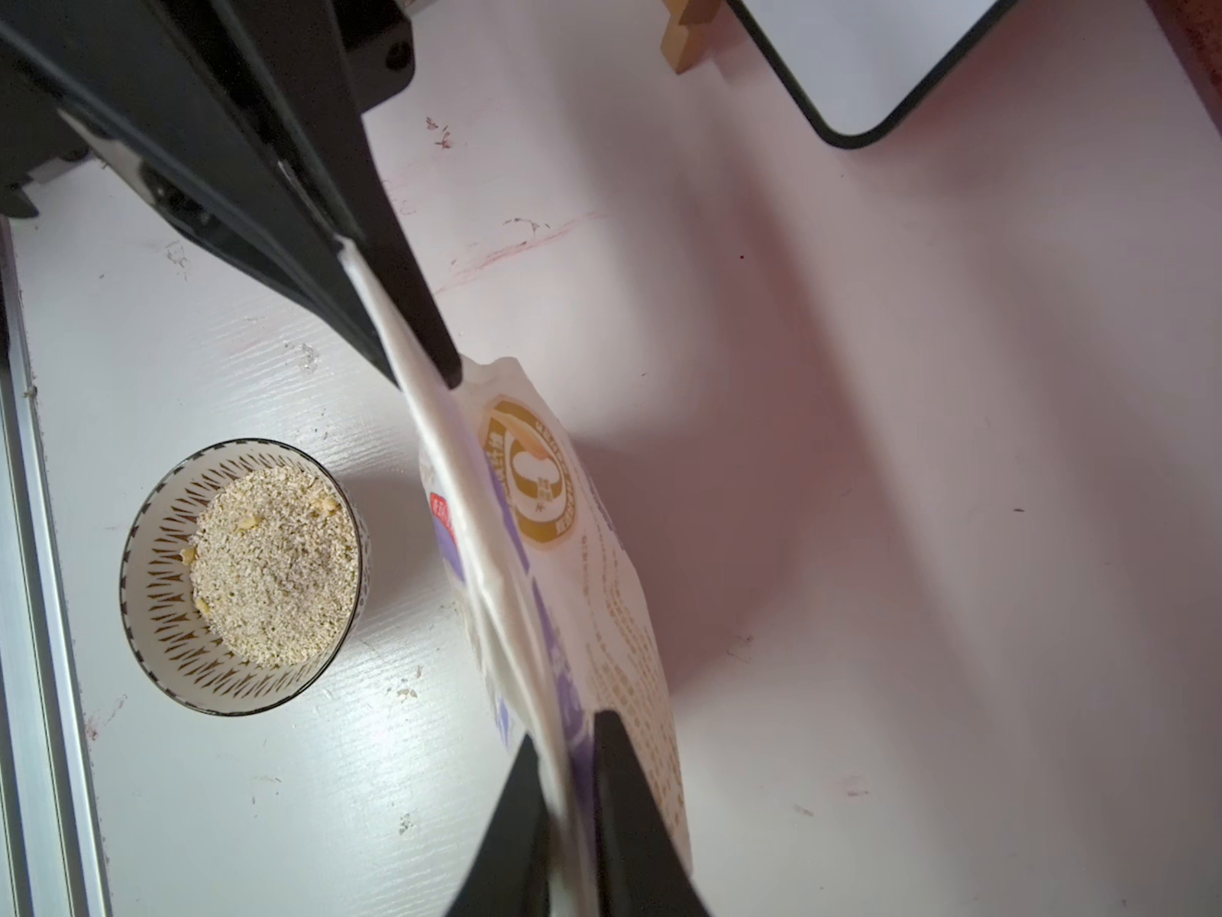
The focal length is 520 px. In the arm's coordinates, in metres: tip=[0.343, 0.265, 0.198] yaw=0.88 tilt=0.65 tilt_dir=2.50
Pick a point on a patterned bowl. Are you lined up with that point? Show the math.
Patterned bowl: at (208, 676)
Going straight down, the gripper lands at: (571, 742)
Offset right in the image ≈ -0.174 m
Offset up in the image ≈ -0.020 m (as if seen from straight overhead; perspective puts the point's pixel above the landing spot)
Image right, in the arm's axes = (cos(yaw), sin(yaw)) = (cos(0.88), sin(0.88)) = (0.637, 0.771)
Image up, in the arm's axes = (-sin(yaw), cos(yaw)) = (-0.771, 0.637)
Move = offset right × image right + offset up × image up = -0.174 × (0.637, 0.771) + (-0.020) × (-0.771, 0.637) = (-0.095, -0.147) m
New position = tip + move = (0.343, 0.265) + (-0.095, -0.147) = (0.248, 0.118) m
Length of the move = √((-0.095)² + (-0.147)²) = 0.175 m
Lined up (within 0.02 m)? 0.175 ≥ 0.02, so no
